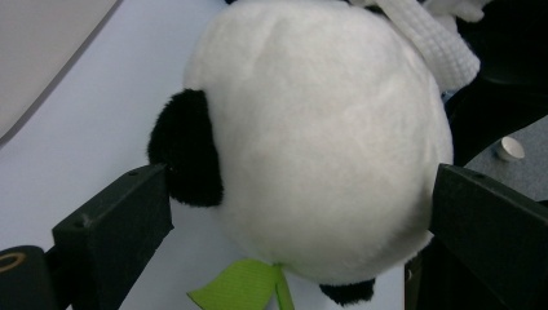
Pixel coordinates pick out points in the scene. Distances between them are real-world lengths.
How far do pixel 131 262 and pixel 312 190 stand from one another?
59 mm

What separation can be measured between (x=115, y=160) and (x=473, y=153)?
0.49 metres

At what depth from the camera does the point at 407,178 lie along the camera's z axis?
0.10m

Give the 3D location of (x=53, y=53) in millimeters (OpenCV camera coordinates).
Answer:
(-152, -70, 193)

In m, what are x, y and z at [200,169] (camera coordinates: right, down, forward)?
(-0.024, 0.005, 0.095)

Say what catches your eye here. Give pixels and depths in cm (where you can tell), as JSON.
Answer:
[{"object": "green tag", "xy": [242, 288]}, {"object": "black ear", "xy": [188, 147], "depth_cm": 9.5}]

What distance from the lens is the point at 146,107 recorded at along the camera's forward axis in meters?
0.21

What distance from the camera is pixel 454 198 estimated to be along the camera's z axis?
84 millimetres

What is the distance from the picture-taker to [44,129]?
0.19m

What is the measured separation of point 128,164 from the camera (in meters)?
0.19

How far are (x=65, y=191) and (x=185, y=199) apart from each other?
0.401 ft

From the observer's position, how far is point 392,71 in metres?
0.11

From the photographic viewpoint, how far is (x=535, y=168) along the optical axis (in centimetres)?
125.4

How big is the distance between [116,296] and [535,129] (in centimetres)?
190.1

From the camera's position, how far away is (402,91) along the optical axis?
108mm

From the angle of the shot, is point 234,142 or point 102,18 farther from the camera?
point 102,18

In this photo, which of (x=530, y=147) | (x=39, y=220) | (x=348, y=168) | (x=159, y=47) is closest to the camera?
(x=348, y=168)

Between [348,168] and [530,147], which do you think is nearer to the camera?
[348,168]
